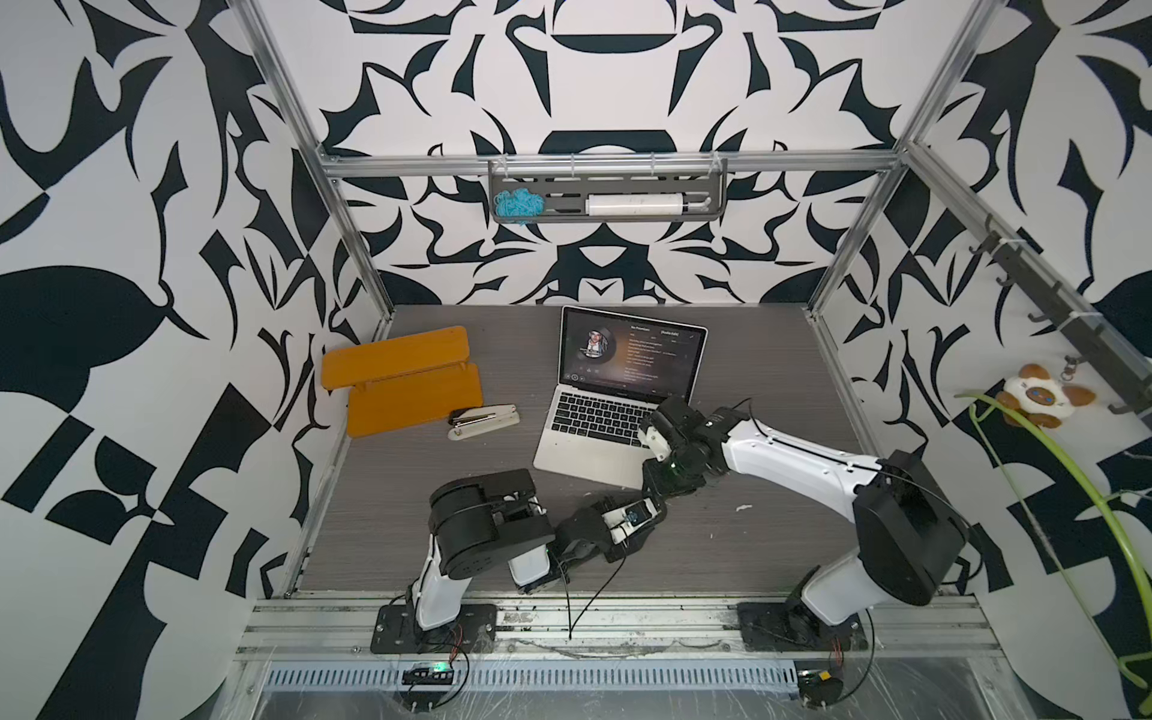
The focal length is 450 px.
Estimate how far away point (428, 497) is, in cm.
51.9
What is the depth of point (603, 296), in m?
1.24
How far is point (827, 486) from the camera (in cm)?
49.3
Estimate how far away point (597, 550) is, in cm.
76.2
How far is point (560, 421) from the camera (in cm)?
99.3
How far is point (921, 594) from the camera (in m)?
0.43
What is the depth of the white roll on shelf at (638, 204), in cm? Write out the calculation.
Edge pixels: (586, 204), (689, 204)
Real size ≈ 20.5 cm
Size in the image = 689 - 586 = 103 px
Depth = focal length × real size / size in the image = 450 × 20.5 / 103 = 89.6 cm
